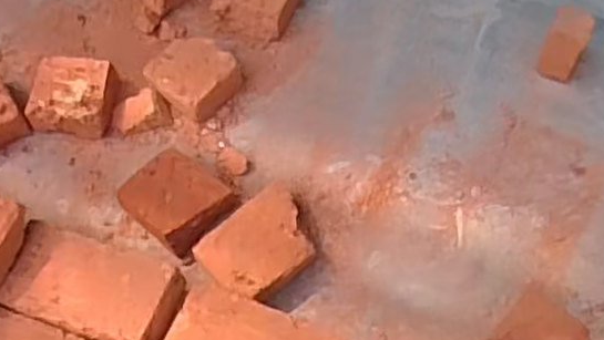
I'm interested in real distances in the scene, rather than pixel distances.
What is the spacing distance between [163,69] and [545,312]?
1.924ft

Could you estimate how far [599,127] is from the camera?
103.3cm

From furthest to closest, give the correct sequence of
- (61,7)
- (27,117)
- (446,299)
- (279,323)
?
(61,7) > (27,117) > (446,299) > (279,323)

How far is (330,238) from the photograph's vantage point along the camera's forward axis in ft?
3.17

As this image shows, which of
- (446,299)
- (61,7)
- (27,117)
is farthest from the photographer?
(61,7)

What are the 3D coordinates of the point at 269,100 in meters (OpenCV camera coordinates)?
(-0.046, -0.098, 1.059)

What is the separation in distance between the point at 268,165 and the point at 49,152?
0.31 m

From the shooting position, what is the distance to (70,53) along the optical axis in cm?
109.8

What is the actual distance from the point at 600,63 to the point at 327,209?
443mm

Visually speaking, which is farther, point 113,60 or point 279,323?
point 113,60

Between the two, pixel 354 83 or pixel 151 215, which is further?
pixel 354 83

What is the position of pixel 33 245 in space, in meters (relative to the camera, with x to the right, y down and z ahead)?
(-0.303, 0.085, 0.837)

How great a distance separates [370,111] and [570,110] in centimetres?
28.3

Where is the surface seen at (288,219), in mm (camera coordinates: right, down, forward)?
(-16, 61, 918)

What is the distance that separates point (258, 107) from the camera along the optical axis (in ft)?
3.45

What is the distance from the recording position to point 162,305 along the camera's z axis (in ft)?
2.61

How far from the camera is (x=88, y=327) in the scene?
0.79m

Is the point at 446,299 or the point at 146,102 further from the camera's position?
the point at 146,102

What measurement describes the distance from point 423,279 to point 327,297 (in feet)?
0.40

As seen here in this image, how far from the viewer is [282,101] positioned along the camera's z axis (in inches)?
41.72

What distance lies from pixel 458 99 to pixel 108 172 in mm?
492

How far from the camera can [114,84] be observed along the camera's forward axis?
41.80 inches

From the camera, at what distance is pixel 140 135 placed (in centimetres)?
104.1
